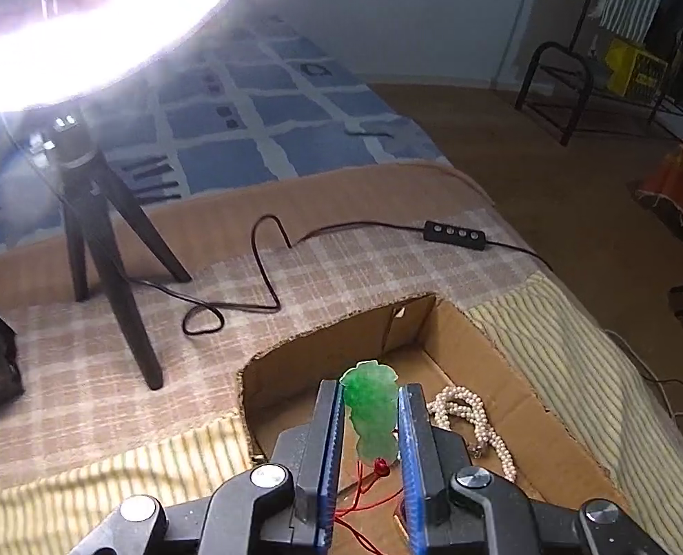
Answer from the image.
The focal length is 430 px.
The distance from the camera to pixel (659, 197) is 127 cm.
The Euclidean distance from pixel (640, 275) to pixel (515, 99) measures 121 cm.
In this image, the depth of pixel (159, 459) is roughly 25 cm.
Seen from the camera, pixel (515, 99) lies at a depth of 186 cm.
